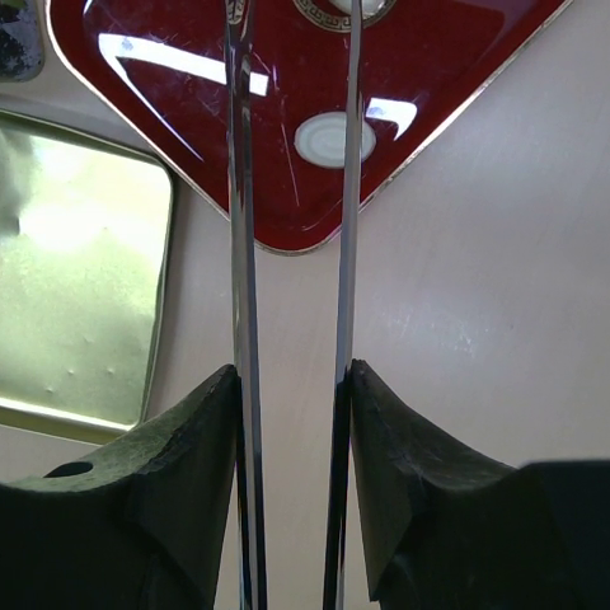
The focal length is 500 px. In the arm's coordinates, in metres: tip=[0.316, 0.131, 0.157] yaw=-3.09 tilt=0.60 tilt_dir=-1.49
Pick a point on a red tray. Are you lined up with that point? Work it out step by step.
Red tray: pixel (150, 54)
Spot straight below the gripper: (309, 279)
Offset right in the image ~ -0.073 m
Offset up in the image ~ 0.112 m
Image right, in the arm's axes = (cos(yaw), sin(yaw)) = (cos(-3.09), sin(-3.09)) = (-0.999, -0.052)
Image up, in the arm's axes = (-sin(yaw), cos(yaw)) = (0.052, -0.999)
Move = offset right * image right + offset up * image up = -0.073 * (-0.999, -0.052) + 0.112 * (0.052, -0.999) = (0.079, -0.108) m
Target = tip + move = (0.316, 0.131) + (0.079, -0.108) = (0.395, 0.023) m
Distance to move = sqrt(0.079**2 + (-0.108)**2) = 0.134 m
Lined up (within 0.02 m)? 0.134 >= 0.02, so no
